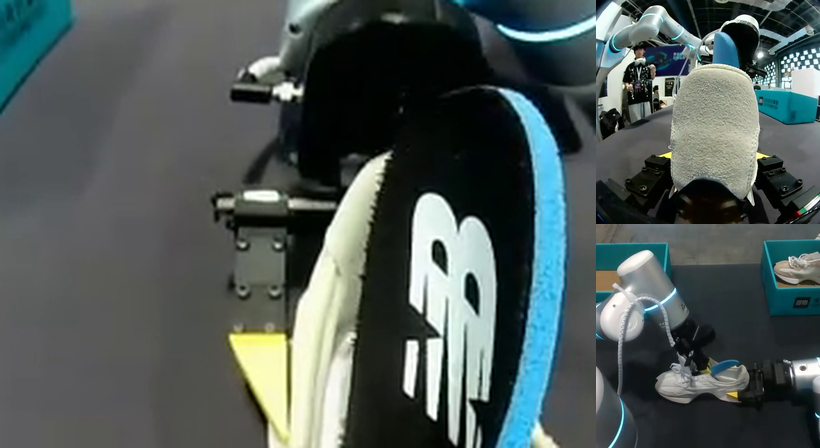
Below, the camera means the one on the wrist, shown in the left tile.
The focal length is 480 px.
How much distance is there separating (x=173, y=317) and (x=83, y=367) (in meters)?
0.055

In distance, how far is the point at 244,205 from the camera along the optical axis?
196 mm

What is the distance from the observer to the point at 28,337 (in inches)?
9.19

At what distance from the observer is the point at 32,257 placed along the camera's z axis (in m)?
0.273

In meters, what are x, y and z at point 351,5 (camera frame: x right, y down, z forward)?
(0.014, -0.082, 0.166)

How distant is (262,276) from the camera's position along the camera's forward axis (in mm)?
182

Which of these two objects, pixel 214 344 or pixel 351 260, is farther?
pixel 214 344

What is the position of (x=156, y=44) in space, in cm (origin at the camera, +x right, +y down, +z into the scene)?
(-16.1, -19.7, 48.1)

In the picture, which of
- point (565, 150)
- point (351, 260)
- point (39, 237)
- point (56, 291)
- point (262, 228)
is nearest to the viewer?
point (351, 260)

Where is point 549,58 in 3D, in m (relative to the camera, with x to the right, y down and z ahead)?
(0.163, -0.127, 0.294)

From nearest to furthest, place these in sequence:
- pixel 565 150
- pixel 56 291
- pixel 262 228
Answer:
1. pixel 262 228
2. pixel 56 291
3. pixel 565 150

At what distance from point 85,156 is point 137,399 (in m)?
0.208

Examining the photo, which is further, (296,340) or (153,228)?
(153,228)

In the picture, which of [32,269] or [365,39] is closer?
[365,39]

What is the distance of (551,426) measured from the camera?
19.5 cm

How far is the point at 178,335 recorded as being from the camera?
0.767 feet

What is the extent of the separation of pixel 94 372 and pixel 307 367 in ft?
0.432

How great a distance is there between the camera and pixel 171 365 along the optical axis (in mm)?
222

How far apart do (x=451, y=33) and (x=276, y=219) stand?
97 millimetres

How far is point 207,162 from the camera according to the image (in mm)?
331

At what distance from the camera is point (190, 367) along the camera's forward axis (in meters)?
0.221

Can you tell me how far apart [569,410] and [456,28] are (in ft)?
0.622

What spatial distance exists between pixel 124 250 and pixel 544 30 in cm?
29.4
